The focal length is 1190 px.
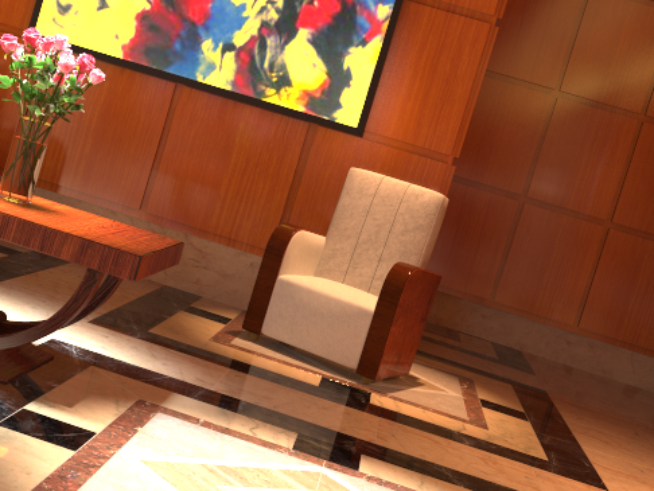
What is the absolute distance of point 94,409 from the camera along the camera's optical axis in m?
3.81

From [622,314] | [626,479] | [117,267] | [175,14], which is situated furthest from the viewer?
[622,314]

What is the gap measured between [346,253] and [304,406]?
4.85 feet

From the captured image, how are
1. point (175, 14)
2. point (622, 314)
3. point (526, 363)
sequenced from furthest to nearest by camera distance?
point (622, 314) → point (526, 363) → point (175, 14)

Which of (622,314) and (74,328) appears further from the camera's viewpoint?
(622,314)

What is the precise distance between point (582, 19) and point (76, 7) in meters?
3.85

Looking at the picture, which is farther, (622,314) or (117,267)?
(622,314)

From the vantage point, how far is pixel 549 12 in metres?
8.68

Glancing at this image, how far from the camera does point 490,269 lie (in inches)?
347

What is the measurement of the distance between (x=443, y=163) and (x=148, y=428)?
325 centimetres

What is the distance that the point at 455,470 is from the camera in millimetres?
4543

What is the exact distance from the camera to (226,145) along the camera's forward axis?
670 centimetres

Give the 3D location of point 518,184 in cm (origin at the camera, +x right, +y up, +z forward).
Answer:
(139, 44, 877)

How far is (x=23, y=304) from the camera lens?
507cm

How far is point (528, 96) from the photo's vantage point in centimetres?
873

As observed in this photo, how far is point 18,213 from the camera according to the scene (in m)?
3.77

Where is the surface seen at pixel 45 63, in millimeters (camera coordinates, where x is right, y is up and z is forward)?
(-946, 609, 3932)

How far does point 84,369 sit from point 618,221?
539 cm

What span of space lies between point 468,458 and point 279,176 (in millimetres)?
2389

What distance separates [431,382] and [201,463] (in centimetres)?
285

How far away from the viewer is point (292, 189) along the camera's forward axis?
671 cm

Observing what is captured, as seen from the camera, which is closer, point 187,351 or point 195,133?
point 187,351

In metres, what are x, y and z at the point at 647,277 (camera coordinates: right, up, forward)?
(2.30, -0.23, 8.76)
